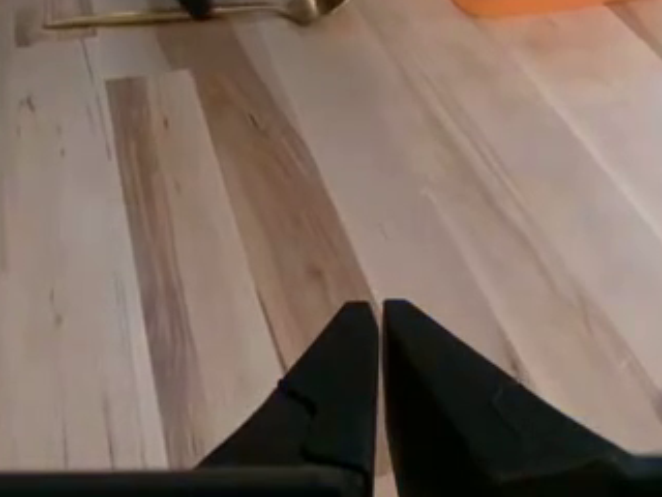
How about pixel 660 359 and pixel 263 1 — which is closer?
pixel 660 359

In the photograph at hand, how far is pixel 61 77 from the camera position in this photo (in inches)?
13.40

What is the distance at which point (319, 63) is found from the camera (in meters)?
0.364

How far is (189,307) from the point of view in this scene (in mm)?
260

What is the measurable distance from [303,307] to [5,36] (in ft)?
0.781

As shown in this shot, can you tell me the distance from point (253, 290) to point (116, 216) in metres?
0.071

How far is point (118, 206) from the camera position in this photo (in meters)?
0.289

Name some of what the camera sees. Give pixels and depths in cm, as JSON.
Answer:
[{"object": "spoon", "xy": [263, 5], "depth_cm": 39.3}]

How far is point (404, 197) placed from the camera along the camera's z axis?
305mm

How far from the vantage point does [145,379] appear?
24.0cm

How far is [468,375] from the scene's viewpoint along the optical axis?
78mm

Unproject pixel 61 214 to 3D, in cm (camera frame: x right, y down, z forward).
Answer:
(-11.5, -1.5, 28.3)

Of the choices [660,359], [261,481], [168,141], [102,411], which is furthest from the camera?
[168,141]

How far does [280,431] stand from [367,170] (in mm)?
257

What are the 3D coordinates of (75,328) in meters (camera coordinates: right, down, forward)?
(-0.096, 0.030, 0.250)

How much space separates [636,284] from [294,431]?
0.836 ft

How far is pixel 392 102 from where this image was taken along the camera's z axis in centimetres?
34.7

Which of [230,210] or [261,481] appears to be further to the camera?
[230,210]
